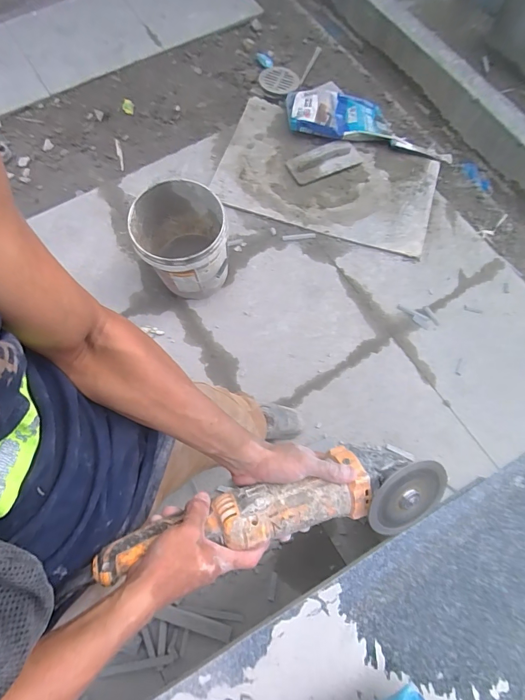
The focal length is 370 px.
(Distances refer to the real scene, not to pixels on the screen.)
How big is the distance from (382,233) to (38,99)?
1.710 metres

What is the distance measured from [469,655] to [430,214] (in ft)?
4.568

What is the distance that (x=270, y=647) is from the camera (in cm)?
40.8

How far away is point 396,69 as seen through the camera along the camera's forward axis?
1677mm

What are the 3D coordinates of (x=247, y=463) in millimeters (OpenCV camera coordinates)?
(-17, 128, 417)

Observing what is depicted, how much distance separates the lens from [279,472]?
410 millimetres

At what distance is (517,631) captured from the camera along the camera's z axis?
1.369 feet

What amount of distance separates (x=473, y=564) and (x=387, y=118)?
1.701 m

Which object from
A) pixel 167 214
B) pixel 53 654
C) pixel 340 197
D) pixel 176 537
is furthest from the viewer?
pixel 340 197

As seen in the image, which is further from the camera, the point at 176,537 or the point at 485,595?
the point at 485,595

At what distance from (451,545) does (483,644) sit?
10.2 centimetres

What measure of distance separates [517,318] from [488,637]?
1207 millimetres

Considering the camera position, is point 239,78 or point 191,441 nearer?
point 191,441

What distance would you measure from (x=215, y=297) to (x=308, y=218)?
47.9 centimetres

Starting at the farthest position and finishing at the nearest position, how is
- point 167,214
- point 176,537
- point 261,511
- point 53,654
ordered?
point 167,214, point 261,511, point 176,537, point 53,654

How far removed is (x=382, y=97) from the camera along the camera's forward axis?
157.5 centimetres

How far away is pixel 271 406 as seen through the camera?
1201 mm

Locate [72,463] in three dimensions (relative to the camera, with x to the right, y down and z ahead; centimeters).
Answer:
(-16.8, 10.0, 32.6)

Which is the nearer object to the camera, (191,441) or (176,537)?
(176,537)

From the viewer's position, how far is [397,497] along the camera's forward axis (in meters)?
0.422

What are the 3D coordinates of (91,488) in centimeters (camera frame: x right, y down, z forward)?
(-16.5, 13.3, 35.4)

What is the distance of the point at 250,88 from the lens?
1.647 metres

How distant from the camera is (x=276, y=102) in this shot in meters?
1.553
